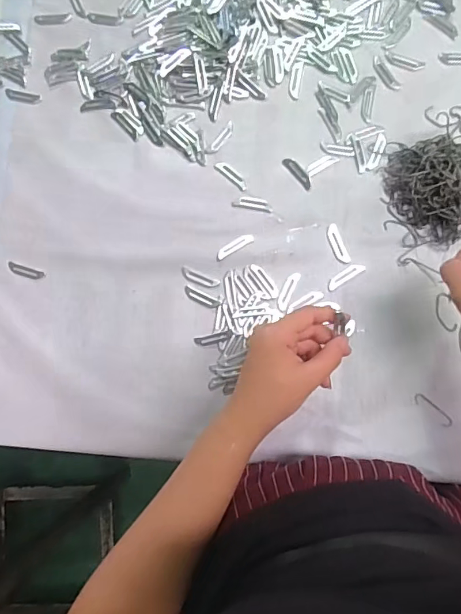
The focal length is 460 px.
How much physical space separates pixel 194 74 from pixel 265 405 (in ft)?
1.16

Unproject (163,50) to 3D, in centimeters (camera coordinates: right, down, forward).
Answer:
(-7.1, -27.4, 48.7)

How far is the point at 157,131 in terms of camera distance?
1.585ft

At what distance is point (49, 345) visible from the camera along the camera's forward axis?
467 millimetres

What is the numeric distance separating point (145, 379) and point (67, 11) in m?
0.42

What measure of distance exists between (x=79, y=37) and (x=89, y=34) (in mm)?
12

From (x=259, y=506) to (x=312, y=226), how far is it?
267mm

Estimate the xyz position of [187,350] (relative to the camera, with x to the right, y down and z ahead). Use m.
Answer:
(-0.043, 0.044, 0.459)

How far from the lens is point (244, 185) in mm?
471

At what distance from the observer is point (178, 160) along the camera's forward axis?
479mm

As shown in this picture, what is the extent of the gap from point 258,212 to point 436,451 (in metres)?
0.29

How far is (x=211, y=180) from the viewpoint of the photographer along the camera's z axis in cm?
47.4

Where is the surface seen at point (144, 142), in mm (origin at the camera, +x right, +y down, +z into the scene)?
(-91, -175, 484)

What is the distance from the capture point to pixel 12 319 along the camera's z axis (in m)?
0.48

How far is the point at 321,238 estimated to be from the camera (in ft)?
1.51

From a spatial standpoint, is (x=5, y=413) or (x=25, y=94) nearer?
(x=5, y=413)

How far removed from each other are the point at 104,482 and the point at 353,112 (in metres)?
1.03

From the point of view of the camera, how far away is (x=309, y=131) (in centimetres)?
47.3

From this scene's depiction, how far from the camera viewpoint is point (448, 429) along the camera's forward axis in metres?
0.43
